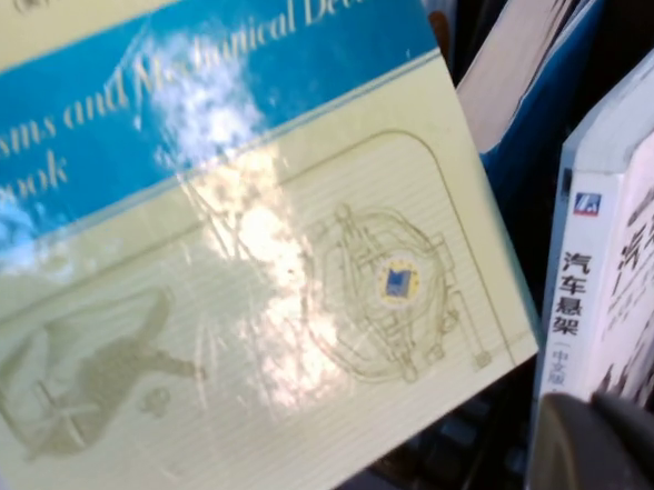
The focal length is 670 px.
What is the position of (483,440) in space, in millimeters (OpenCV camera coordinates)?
(81, 102, 352)

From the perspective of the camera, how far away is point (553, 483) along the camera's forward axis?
10.6 centimetres

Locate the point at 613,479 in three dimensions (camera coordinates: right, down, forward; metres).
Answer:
(0.036, 0.029, 0.085)

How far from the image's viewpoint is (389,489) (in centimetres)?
32.1

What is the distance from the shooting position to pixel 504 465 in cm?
35.6

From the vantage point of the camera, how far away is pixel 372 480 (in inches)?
12.83

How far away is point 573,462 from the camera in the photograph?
9.3 cm

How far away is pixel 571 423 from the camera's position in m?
0.102

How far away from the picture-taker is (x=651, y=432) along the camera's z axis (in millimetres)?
98

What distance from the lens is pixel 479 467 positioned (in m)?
0.339

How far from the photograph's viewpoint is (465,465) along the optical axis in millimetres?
342
